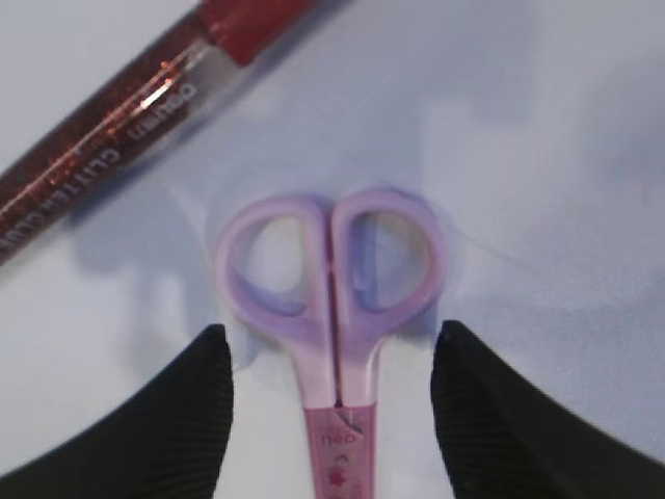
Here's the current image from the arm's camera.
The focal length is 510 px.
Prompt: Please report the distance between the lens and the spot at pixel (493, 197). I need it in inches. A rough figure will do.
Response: 5

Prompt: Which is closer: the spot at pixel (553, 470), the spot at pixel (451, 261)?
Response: spot at pixel (553, 470)

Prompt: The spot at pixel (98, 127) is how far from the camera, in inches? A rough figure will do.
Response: 4

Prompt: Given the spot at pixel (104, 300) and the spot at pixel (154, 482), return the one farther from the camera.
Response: spot at pixel (104, 300)

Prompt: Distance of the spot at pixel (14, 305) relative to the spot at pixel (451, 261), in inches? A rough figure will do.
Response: 4

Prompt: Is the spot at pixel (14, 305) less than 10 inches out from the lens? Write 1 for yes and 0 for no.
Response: 1

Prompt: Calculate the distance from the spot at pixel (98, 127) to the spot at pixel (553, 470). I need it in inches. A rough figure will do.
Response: 4

